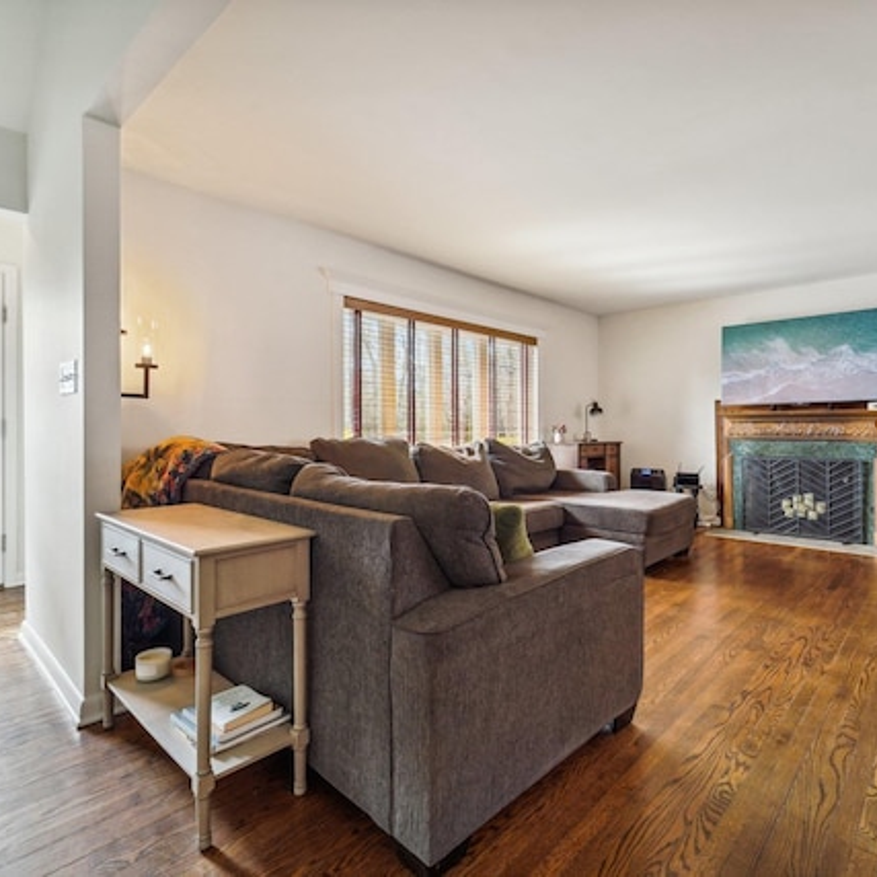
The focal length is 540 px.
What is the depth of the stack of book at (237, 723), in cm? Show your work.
Edges: (185, 736), (272, 699)
Physical span ≈ 27.2 cm
Apparent span = √((272 − 185)² + (736 − 699)²) = 95 px
Depth = focal length × physical span ÷ apparent span = 540 × 27.2 ÷ 95 = 154.6 cm
